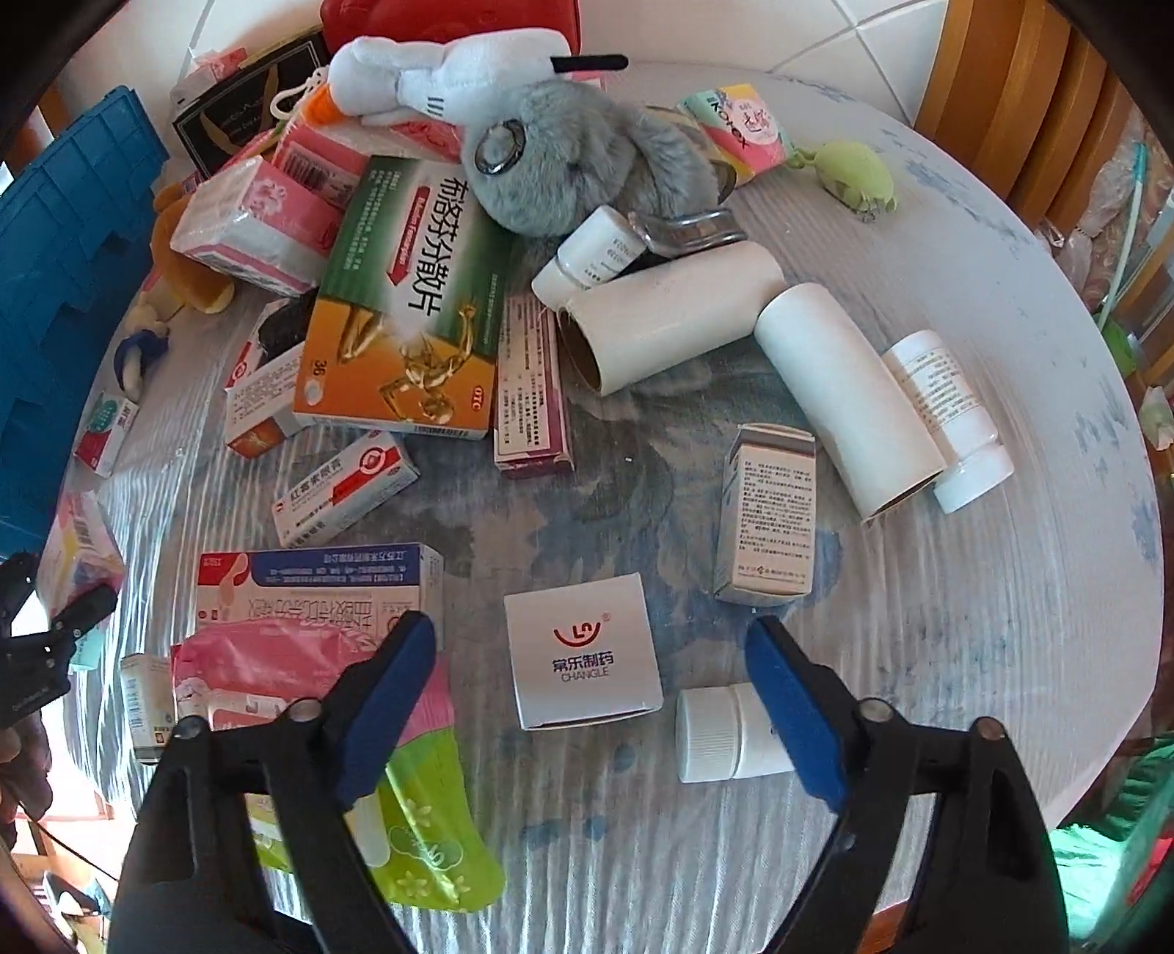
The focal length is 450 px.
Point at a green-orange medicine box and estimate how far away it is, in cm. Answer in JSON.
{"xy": [412, 309], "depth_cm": 17.1}
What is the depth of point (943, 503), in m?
0.159
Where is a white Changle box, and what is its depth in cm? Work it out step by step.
Location: (584, 661)
Endpoints: (511, 666), (653, 641)
Size in pixels = √((653 − 511)² + (666 − 641)²) = 144 px
Physical size ≈ 3.6 cm
Depth = focal length × physical size ÷ size in pixels = 450 × 3.6 ÷ 144 = 11.2 cm
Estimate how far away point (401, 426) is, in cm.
17.4
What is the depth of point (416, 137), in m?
0.172
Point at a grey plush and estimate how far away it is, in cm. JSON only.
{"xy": [580, 162], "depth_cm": 14.9}
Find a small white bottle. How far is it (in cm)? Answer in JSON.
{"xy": [727, 734], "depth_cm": 12.0}
